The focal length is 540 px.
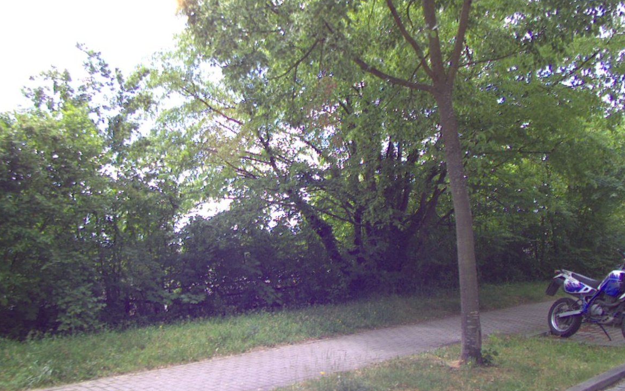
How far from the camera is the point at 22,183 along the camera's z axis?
7.51 metres

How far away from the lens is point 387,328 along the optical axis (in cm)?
918

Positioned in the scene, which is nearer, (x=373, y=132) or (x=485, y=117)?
(x=373, y=132)

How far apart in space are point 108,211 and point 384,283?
7.18m

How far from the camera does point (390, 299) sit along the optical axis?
486 inches

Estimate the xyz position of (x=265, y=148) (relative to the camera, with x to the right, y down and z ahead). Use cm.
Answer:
(-127, -119, 1424)

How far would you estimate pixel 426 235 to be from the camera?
13786 mm

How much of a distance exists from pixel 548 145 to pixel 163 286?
9716 millimetres

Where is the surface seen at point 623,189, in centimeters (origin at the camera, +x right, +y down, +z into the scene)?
(1031, -12, 2010)

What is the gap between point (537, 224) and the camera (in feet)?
58.4

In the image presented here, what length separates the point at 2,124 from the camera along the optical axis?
287 inches

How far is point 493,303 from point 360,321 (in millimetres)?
4450

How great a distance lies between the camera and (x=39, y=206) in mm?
7332

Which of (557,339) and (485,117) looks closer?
(557,339)

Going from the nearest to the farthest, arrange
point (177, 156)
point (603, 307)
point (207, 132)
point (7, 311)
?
point (7, 311), point (603, 307), point (177, 156), point (207, 132)

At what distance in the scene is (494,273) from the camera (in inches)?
727

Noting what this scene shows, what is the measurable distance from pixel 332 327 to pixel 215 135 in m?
7.80

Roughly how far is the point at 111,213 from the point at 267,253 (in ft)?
15.8

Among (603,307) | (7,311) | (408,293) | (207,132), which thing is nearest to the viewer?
(7,311)

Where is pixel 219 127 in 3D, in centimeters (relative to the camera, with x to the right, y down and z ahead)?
(-256, -182, 1471)

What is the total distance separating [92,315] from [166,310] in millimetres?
3042

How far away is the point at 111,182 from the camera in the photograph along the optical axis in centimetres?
971

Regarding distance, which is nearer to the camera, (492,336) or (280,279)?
(492,336)
